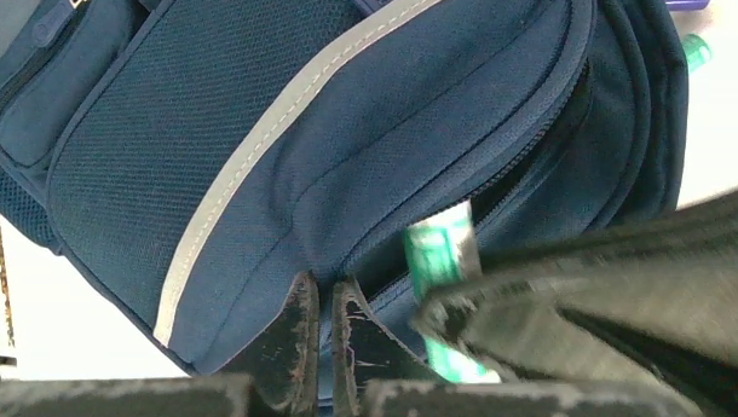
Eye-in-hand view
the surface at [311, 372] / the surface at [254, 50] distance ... 149 mm
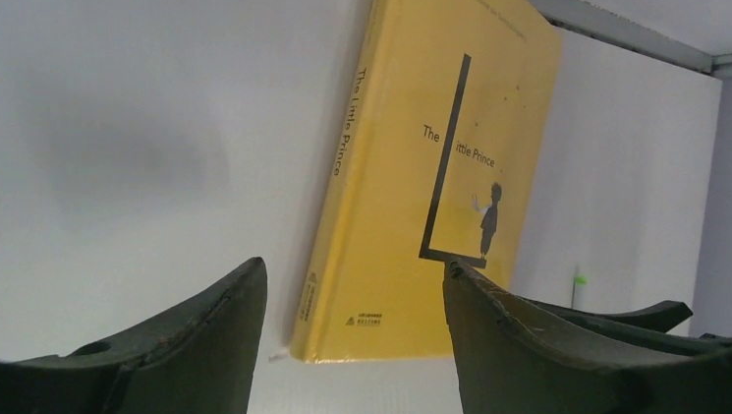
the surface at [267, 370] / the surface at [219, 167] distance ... 89 mm
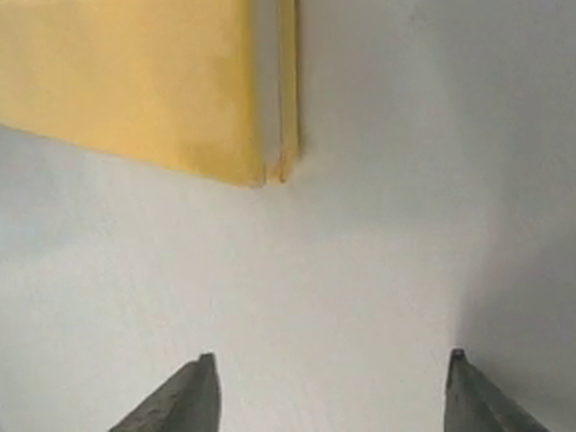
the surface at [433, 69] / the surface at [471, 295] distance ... 38 mm
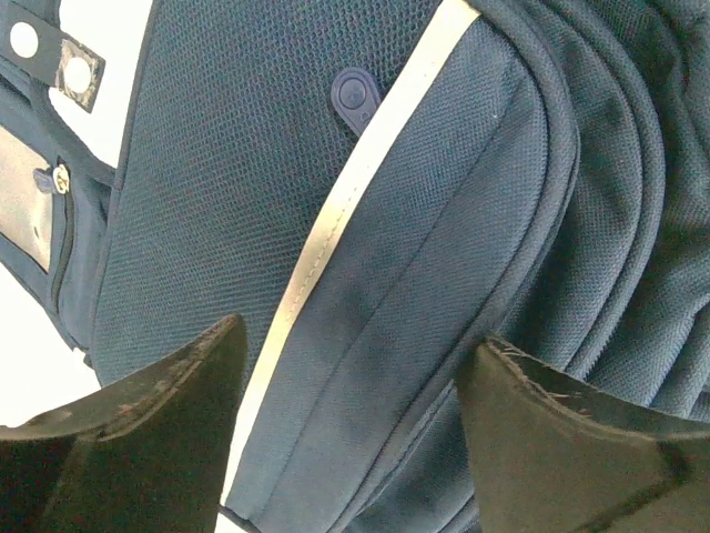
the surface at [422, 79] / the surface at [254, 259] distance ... 85 mm
